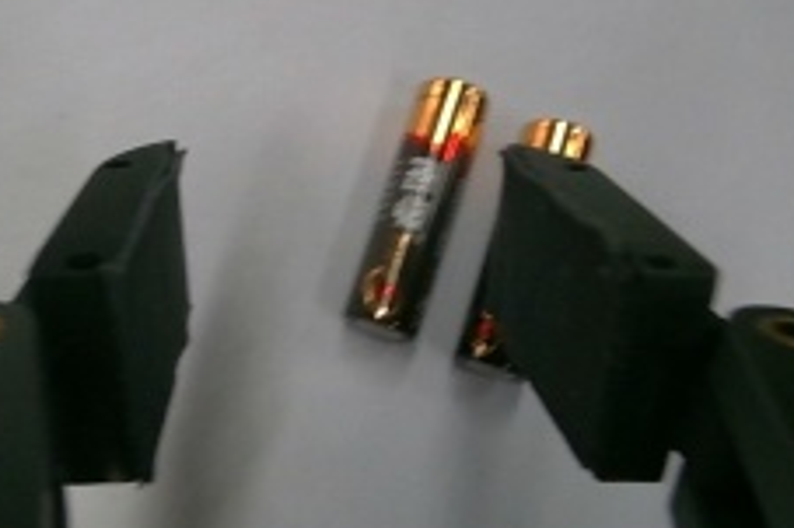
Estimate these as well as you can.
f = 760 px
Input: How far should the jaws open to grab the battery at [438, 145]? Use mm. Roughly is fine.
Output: 12 millimetres.
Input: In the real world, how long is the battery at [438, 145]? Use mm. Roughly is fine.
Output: 50 millimetres.
